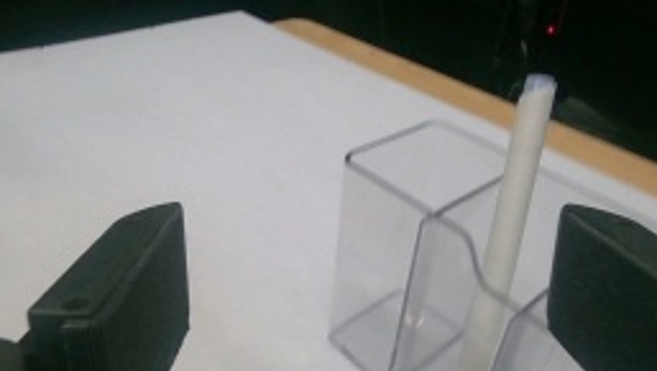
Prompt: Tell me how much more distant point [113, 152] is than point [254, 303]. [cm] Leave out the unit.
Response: 11.6

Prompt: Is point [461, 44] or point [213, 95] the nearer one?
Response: point [213, 95]

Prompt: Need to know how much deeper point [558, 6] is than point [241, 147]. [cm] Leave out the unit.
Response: 164.9

